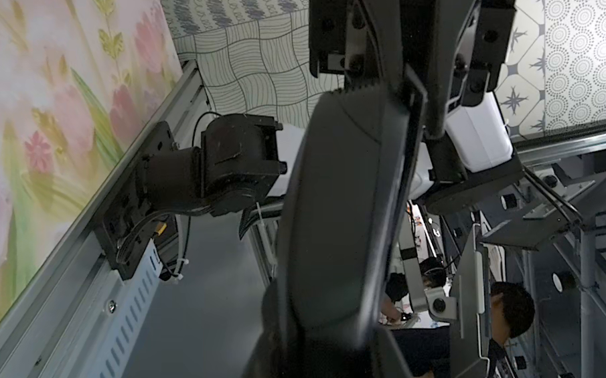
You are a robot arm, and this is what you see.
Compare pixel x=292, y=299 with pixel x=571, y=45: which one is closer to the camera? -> Comparing pixel x=292, y=299 with pixel x=571, y=45, the nearer to the camera is pixel x=292, y=299.
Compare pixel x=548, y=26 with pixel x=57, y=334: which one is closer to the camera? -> Comparing pixel x=548, y=26 with pixel x=57, y=334, the nearer to the camera is pixel x=57, y=334.
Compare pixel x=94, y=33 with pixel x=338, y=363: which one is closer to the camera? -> Comparing pixel x=94, y=33 with pixel x=338, y=363, the nearer to the camera is pixel x=338, y=363.
